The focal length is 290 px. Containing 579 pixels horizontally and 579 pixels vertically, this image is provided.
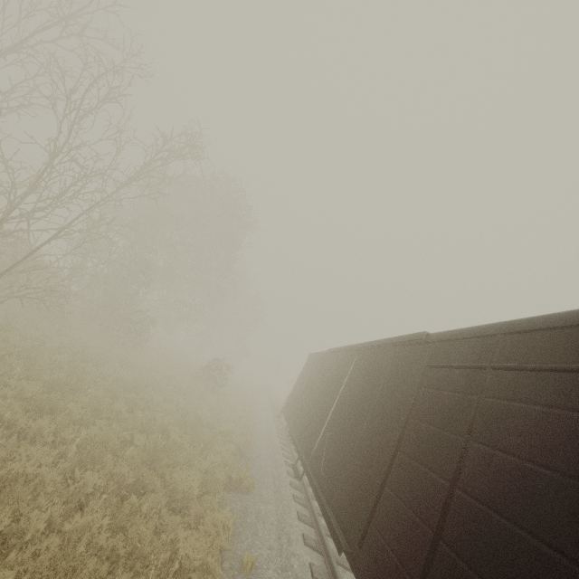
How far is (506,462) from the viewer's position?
2.71 m

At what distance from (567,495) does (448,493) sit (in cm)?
120

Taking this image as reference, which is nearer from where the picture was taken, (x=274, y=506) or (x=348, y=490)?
(x=348, y=490)

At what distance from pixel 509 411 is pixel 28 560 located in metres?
6.14

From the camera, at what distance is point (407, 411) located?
467 centimetres

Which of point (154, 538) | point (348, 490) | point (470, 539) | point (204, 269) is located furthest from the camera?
point (204, 269)

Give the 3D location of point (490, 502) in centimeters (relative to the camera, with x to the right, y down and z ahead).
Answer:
(184, 195, 265)

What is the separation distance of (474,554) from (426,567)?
1.98 ft

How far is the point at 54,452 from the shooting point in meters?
5.48

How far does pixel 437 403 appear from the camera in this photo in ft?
13.4

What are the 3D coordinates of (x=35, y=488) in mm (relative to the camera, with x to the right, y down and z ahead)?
(-4366, 3416, 4980)

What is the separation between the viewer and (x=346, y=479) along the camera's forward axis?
539 cm

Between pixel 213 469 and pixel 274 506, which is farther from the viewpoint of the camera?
pixel 213 469

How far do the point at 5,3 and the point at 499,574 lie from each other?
2104 centimetres

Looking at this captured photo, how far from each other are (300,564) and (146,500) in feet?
10.8

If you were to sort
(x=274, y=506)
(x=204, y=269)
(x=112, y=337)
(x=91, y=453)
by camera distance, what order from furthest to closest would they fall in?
1. (x=204, y=269)
2. (x=112, y=337)
3. (x=274, y=506)
4. (x=91, y=453)

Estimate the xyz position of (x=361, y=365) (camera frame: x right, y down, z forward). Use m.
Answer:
(1.94, 2.03, 7.79)

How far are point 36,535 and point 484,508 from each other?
211 inches

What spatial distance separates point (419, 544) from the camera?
10.3 feet

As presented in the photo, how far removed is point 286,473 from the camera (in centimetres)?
1042

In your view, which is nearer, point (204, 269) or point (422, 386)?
point (422, 386)

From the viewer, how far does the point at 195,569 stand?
14.8 ft
